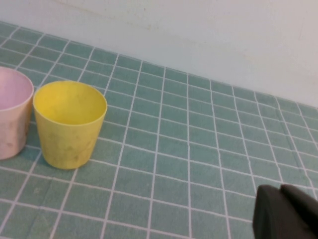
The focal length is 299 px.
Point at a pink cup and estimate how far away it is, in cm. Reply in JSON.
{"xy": [12, 120], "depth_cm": 30.3}
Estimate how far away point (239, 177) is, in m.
0.41
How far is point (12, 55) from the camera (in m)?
0.48
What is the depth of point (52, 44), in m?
0.53
